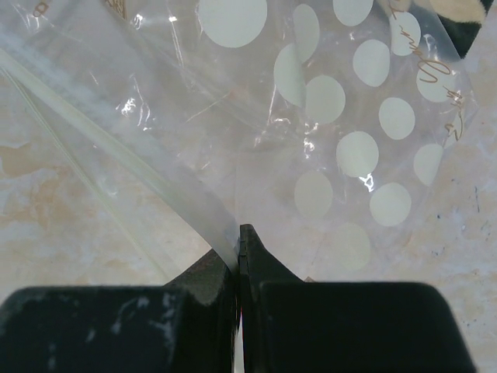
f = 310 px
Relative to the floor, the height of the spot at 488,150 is 0 inches.
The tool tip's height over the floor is 5 inches.
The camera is 11 inches above the floor.
